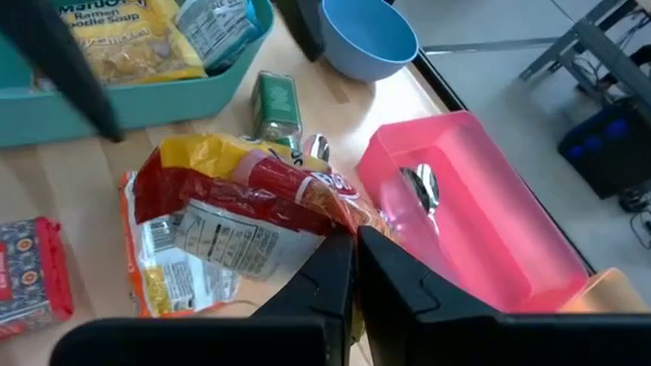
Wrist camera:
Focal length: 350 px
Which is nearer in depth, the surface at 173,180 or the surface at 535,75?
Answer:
I'd say the surface at 173,180.
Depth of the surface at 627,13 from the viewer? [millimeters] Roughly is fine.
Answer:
Approximately 2372 millimetres.
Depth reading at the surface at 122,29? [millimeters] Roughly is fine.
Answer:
About 327 millimetres from the camera.
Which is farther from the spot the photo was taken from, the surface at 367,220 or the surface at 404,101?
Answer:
The surface at 404,101, by depth.
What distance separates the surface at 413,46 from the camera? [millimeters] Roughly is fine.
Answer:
Maybe 504 millimetres.
